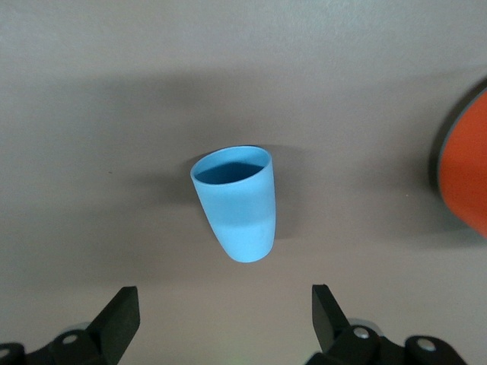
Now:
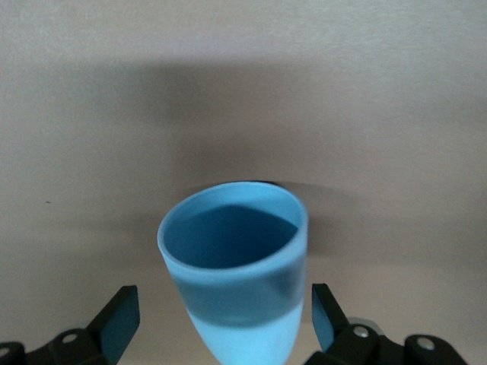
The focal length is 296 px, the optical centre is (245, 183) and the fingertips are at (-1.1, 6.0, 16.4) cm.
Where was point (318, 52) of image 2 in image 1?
[269, 66]
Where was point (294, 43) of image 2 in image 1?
[253, 60]
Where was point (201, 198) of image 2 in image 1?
[211, 157]
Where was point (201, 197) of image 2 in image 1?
[211, 157]
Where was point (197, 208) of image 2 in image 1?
[209, 165]
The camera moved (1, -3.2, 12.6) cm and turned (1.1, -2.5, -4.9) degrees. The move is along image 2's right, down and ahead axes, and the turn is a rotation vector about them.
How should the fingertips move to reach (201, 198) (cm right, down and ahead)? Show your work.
Match in image 1: (211, 157)
Lens distortion: small
With the camera's turn undone = (211, 157) rotated by (-1.1, 2.5, 4.9) degrees = (226, 161)
Disparity in y = 161 − 198 = -37 px
Pixels from centre = 161 − 183 = -22 px
Depth = (focal length × move down − pixels from centre × move ahead) / disparity = (296 × (-3.2) − (-22) × 12.6) / (-37) = (-947.2 − (-277.2)) / (-37) = -670 / (-37) = 18.1 cm
Right of the camera = (x − centre x) × depth / focal length = (201 − 245) × 18.1 / 296 = -2.7 cm
Down from the camera = (y − centre y) × depth / focal length = (198 − 183) × 18.1 / 296 = 0.9 cm
From the fingertips = (right, down, depth) − fingertips = (-2.7, 0.9, 18.1) − (-1.1, 6.0, 16.4) = (-1.6, -5.1, 1.7) cm
Would closing now pinch that exact spot? no
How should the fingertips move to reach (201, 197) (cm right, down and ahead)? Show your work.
Match in image 1: (211, 157)
Lens distortion: small
With the camera's turn undone = (211, 157) rotated by (-1.1, 2.5, 4.9) degrees = (226, 161)
Disparity in y = 161 − 197 = -36 px
Pixels from centre = 161 − 183 = -22 px
Depth = (focal length × move down − pixels from centre × move ahead) / disparity = (296 × (-3.2) − (-22) × 12.6) / (-36) = (-947.2 − (-277.2)) / (-36) = -670 / (-36) = 18.6 cm
Right of the camera = (x − centre x) × depth / focal length = (201 − 245) × 18.6 / 296 = -2.8 cm
Down from the camera = (y − centre y) × depth / focal length = (197 − 183) × 18.6 / 296 = 0.9 cm
From the fingertips = (right, down, depth) − fingertips = (-2.8, 0.9, 18.6) − (-1.1, 6.0, 16.4) = (-1.7, -5.1, 2.2) cm
Would closing now pinch that exact spot? no
